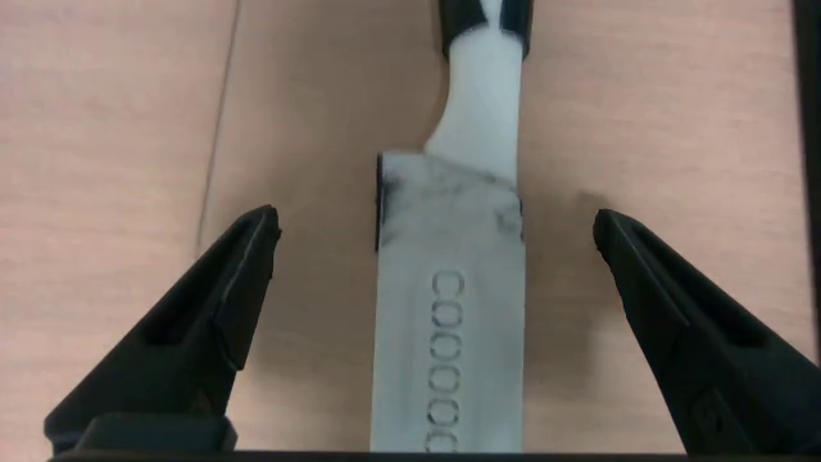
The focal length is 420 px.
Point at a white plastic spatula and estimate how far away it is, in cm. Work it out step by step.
Location: (449, 361)
Opposite edges: (378, 224), (521, 227)
Size in pixels = sqrt((521 - 378)^2 + (227 - 224)^2) = 143 px
True size ≈ 4.6 cm
Depth = focal length * true size / size in pixels = 420 * 4.6 / 143 = 13.5 cm
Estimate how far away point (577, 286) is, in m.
0.160
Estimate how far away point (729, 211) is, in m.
0.167
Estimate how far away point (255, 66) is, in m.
0.173
